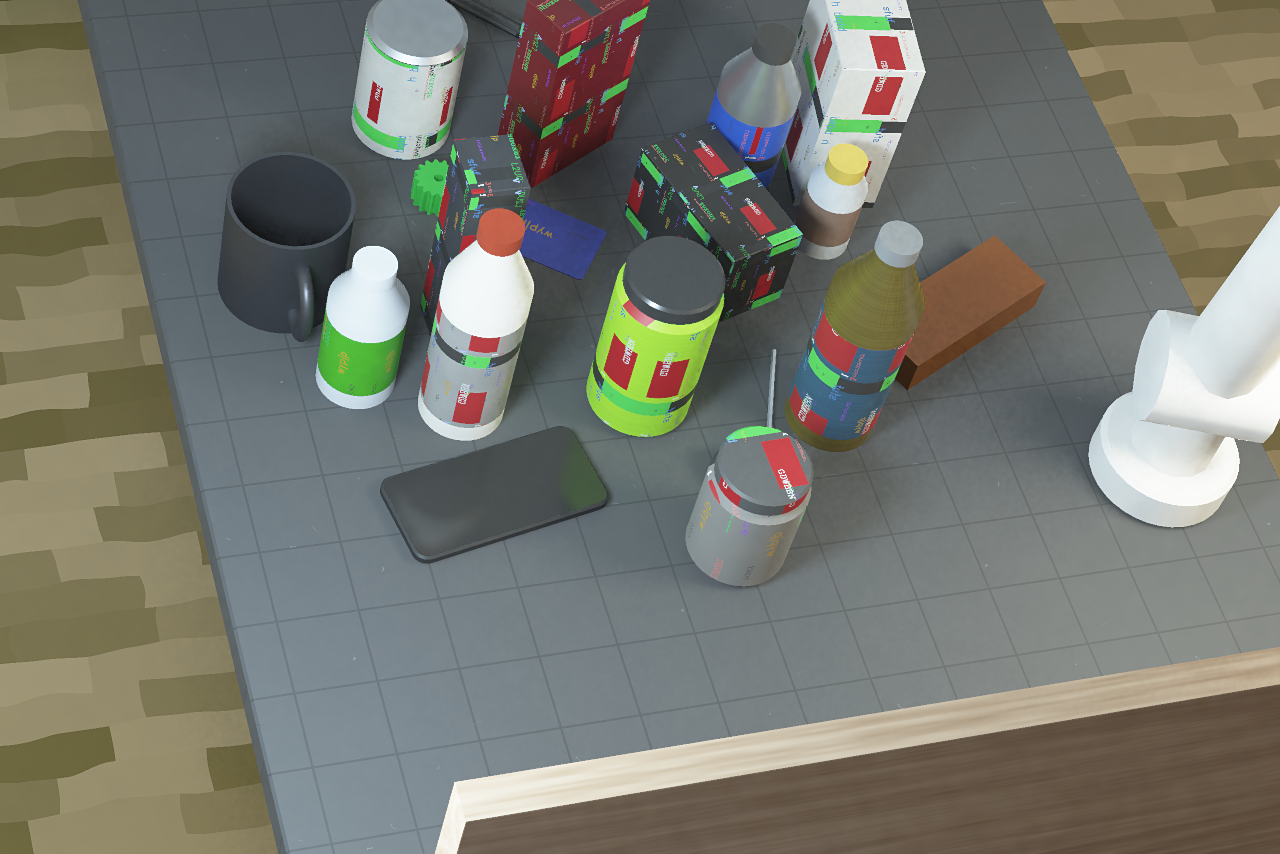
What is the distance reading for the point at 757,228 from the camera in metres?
1.98

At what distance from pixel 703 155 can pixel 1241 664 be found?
2.568ft

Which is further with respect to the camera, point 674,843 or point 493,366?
point 493,366

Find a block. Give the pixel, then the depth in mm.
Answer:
[968, 307], 2038 mm

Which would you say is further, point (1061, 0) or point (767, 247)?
point (1061, 0)

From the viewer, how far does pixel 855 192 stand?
202.8 cm

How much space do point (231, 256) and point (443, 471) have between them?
21.0 centimetres

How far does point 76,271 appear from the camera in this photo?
2.81 m

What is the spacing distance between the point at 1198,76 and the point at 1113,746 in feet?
6.85

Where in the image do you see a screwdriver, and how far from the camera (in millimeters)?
[489, 16], 2150 millimeters

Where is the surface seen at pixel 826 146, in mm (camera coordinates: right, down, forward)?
(139, -209, 2052)

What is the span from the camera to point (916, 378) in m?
2.01

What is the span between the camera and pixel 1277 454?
2969 millimetres

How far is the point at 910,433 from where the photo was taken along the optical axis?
199.4cm

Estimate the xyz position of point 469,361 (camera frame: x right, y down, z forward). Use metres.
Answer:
(-0.114, -0.044, 1.843)

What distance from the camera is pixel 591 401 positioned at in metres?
1.94

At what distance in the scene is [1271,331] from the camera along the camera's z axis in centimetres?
180.7

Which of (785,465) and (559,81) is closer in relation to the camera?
(785,465)

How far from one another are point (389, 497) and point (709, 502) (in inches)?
8.57
